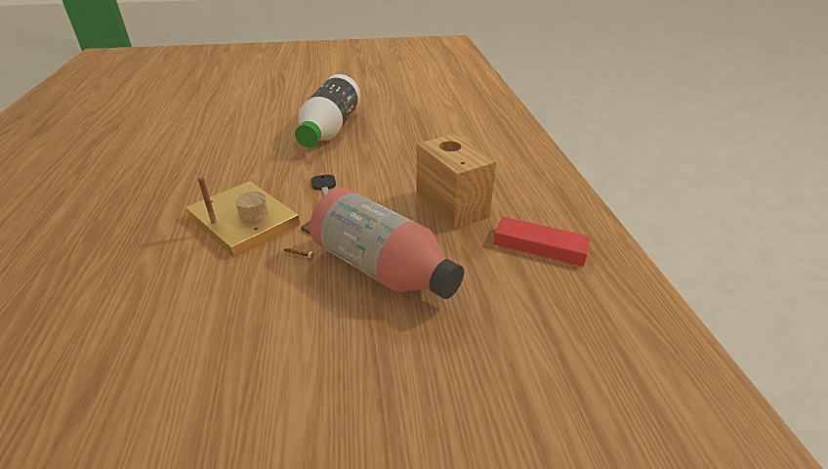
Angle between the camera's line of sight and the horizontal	37 deg
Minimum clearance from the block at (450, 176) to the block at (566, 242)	0.02 m
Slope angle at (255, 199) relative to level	1 deg
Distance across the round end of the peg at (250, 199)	0.03 m
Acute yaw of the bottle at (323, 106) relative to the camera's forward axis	10 deg
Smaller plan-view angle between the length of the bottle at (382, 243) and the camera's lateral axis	40 deg
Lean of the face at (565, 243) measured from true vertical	89 deg
